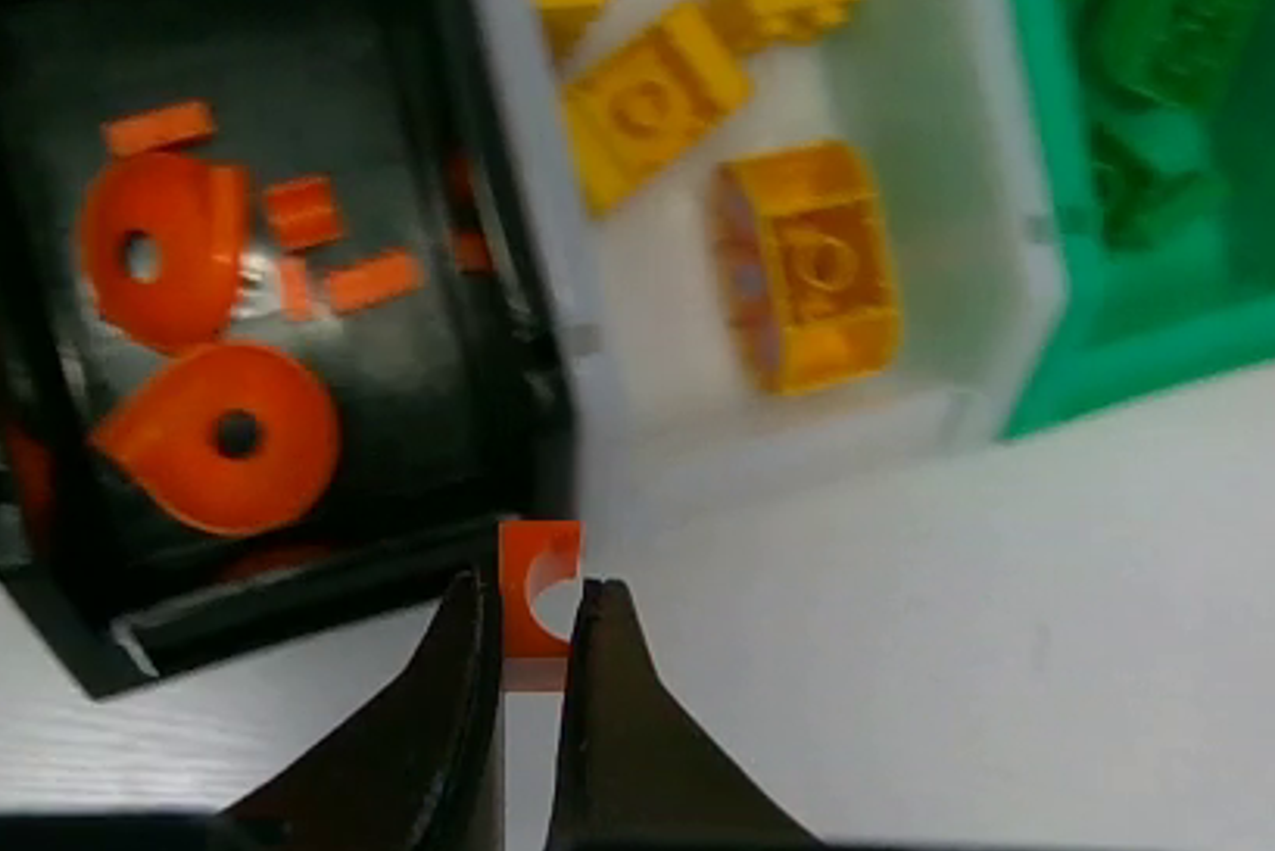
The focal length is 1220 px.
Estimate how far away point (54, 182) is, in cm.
30.1
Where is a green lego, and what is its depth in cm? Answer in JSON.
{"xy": [1176, 23], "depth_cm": 32.8}
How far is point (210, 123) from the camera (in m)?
0.308
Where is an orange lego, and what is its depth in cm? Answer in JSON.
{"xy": [802, 241], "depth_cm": 30.9}
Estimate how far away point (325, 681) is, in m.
0.328
